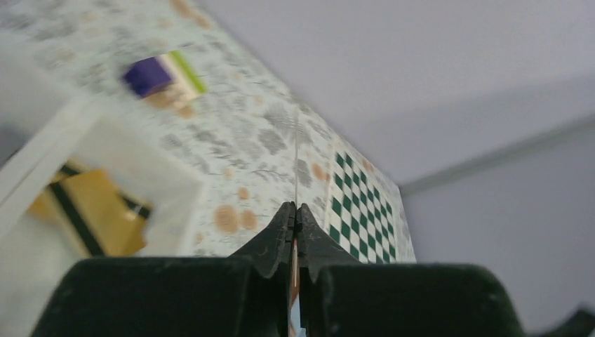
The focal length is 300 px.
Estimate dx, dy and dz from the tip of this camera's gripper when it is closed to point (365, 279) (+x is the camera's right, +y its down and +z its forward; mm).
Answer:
(9, -7, -116)

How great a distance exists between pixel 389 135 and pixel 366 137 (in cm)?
6.2

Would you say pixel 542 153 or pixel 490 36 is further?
pixel 542 153

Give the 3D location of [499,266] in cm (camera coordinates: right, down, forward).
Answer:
(54.4, 25.7, 81.1)

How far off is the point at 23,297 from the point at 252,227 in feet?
0.818

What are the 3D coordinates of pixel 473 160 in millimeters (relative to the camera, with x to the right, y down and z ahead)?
(551, -36, 943)

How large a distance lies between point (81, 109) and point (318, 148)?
0.506m

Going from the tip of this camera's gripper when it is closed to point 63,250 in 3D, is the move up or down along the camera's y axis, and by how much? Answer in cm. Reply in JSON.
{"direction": "down", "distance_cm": 4.5}

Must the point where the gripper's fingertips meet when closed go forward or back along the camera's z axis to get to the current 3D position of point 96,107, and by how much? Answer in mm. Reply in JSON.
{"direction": "forward", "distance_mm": 80}

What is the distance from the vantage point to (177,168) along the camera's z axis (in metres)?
0.270

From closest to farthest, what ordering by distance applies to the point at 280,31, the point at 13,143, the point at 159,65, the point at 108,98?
the point at 13,143 < the point at 108,98 < the point at 159,65 < the point at 280,31

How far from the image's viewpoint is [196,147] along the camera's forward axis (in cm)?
40.0

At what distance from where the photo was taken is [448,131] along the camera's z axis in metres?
0.824

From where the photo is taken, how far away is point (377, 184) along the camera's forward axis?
0.904m

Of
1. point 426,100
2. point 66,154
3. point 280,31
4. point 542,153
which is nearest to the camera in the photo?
point 66,154

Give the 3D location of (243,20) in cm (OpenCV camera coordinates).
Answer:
(-10.1, -27.7, 55.1)

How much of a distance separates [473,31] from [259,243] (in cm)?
66.0

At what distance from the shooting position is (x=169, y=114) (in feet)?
1.258

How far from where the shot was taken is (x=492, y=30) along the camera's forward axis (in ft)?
1.876

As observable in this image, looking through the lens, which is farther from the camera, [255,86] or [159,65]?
[255,86]

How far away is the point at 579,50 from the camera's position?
0.618 metres

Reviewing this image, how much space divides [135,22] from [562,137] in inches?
41.52

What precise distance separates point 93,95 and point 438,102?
701 mm

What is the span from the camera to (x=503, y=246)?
2.701 feet

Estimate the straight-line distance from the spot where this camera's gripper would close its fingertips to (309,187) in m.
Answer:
0.438

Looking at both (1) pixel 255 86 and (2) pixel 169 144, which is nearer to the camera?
(2) pixel 169 144

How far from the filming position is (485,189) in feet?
2.983
